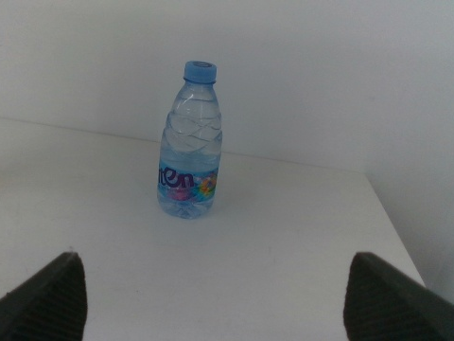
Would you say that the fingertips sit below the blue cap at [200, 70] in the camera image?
Yes.

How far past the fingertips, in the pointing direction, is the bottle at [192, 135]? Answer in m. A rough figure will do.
Around 0.31 metres forward.

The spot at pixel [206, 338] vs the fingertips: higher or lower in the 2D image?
The spot at pixel [206, 338] is lower in the 2D image.

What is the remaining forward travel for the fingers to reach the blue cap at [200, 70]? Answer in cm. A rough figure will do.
31 centimetres from the fingertips.

